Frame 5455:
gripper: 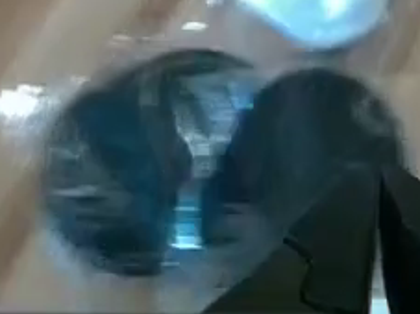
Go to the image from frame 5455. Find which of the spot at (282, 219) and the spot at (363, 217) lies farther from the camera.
the spot at (282, 219)

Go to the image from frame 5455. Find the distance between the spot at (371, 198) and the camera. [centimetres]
~8.9 centimetres

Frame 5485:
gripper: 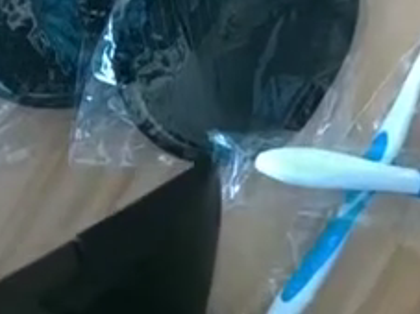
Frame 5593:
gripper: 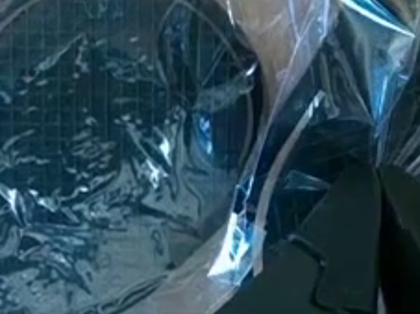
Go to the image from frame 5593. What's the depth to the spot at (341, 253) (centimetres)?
~7.1 centimetres

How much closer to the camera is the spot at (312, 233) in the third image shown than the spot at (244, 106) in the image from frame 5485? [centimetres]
12.6 centimetres

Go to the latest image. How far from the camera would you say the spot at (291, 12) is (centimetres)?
~14.6 centimetres

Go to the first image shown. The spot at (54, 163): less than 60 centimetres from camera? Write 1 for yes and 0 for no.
1

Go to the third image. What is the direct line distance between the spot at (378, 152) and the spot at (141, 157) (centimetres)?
~5.6 centimetres

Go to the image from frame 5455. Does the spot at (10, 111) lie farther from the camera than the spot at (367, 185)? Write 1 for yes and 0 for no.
1

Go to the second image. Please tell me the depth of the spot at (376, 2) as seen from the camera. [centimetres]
~21.4 centimetres

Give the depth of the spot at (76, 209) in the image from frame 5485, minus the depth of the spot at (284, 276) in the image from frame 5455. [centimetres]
15.0 centimetres

